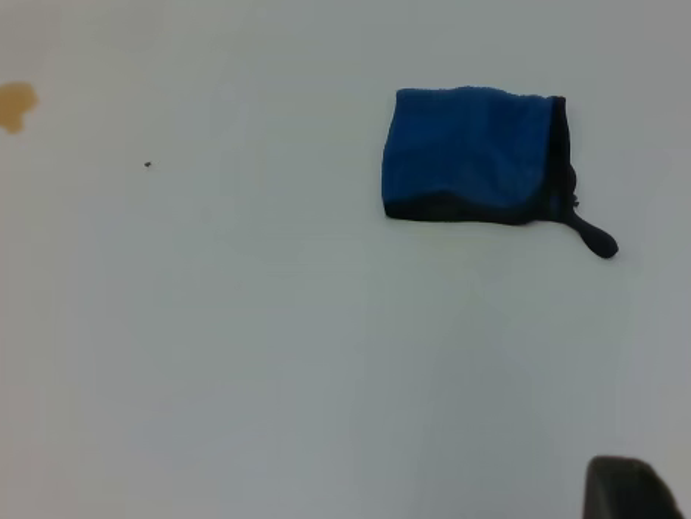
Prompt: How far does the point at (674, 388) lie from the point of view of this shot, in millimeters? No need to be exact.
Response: 515 mm

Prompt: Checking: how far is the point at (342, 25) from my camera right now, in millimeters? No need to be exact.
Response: 674 mm

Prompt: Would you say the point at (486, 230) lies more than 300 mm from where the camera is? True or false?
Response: true

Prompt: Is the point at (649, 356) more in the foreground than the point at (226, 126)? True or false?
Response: true

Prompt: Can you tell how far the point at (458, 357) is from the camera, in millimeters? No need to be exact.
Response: 523 mm

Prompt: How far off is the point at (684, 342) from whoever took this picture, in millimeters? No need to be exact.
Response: 531 mm

